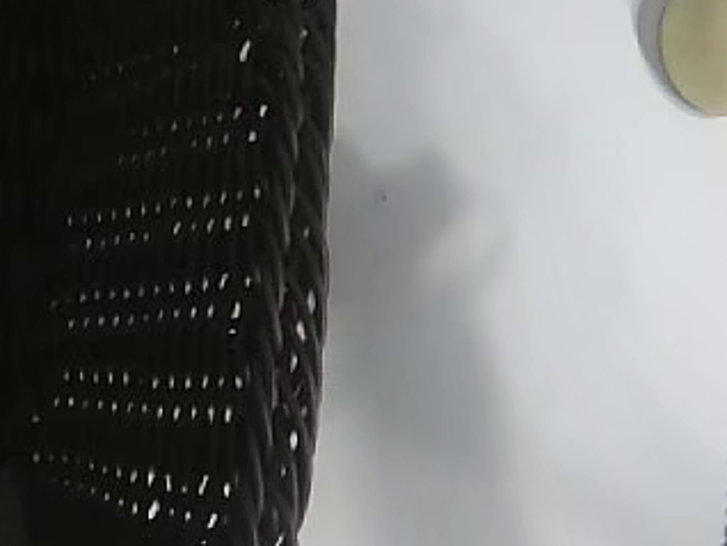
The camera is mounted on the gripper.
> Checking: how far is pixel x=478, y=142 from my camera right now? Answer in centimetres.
52.2 centimeters
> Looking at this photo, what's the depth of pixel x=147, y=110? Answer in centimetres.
34.4 centimeters
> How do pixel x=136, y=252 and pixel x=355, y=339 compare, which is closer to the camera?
pixel x=136, y=252
